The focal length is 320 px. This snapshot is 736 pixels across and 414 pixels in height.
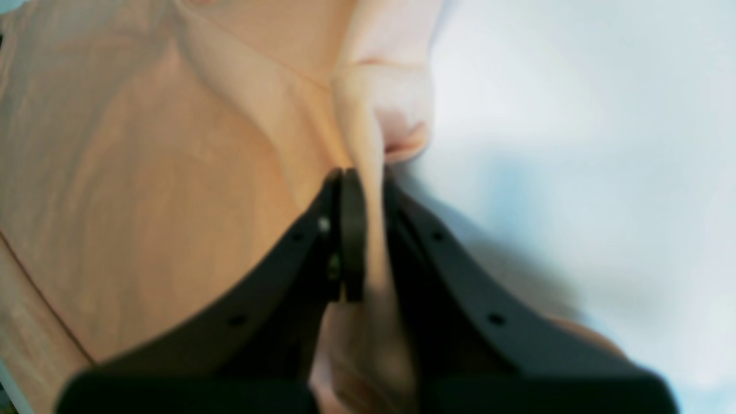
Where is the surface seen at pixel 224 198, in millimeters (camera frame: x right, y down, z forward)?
(-74, -5, 161)

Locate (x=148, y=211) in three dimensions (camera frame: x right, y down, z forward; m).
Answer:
(-0.125, 0.002, 0.177)

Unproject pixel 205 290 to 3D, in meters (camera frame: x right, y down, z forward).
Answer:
(-0.085, 0.043, 0.164)

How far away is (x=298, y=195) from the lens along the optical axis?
145mm

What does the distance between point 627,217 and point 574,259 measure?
0.022m

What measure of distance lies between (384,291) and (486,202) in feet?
0.198

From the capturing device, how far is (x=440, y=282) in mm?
70

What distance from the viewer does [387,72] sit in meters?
0.116

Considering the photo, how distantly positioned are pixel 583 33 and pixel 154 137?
0.210 meters

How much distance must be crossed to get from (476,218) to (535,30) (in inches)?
2.95

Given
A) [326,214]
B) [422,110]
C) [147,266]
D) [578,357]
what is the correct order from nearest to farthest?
[578,357] → [326,214] → [422,110] → [147,266]

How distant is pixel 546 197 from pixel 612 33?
0.201ft

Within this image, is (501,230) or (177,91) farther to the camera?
(177,91)

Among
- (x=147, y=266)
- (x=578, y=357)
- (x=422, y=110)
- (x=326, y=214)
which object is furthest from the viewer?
(x=147, y=266)

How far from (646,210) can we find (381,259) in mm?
93

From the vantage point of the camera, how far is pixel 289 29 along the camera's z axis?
0.147m

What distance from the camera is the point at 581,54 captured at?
11.3 cm

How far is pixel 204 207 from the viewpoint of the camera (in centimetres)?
16.5

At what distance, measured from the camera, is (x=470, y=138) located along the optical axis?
0.421ft

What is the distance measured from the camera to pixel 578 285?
0.374 feet

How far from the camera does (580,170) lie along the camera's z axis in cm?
11.4

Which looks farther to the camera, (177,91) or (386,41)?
(177,91)
